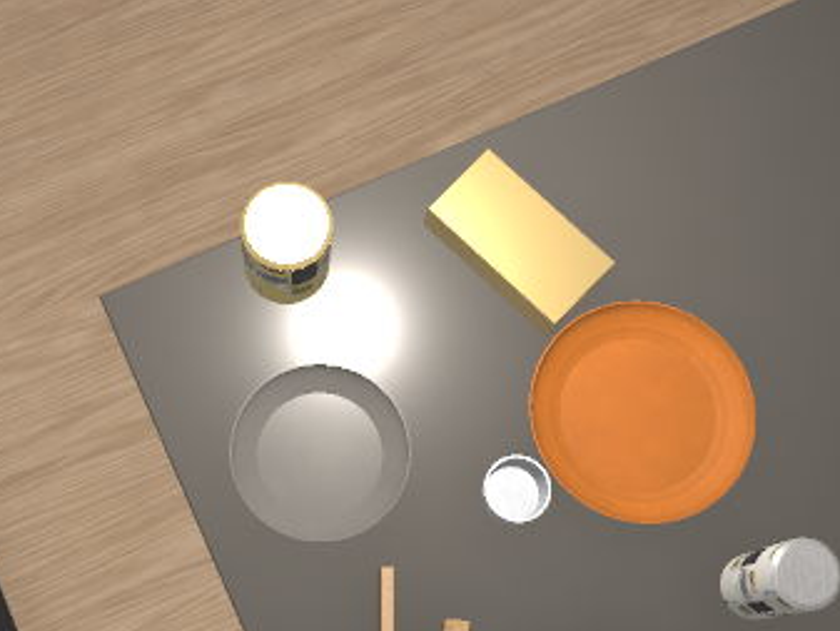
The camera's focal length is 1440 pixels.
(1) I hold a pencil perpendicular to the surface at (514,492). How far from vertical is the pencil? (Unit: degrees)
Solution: 0
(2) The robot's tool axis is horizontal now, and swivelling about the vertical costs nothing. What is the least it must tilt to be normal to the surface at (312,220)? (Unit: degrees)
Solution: 89
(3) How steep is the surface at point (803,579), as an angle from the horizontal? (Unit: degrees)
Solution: 0
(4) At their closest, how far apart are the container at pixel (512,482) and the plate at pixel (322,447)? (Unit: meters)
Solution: 0.062
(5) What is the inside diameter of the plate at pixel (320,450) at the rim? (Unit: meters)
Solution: 0.146
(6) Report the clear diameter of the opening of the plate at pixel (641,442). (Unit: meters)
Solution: 0.185
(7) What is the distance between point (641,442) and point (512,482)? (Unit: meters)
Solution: 0.115
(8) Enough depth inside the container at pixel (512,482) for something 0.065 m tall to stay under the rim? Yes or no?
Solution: no
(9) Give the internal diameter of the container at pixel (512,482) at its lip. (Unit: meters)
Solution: 0.050
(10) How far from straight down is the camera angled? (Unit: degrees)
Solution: 16
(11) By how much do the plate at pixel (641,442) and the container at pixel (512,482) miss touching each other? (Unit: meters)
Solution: 0.007
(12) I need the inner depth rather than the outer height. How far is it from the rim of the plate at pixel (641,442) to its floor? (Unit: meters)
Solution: 0.019
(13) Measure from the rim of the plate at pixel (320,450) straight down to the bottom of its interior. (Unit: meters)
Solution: 0.018
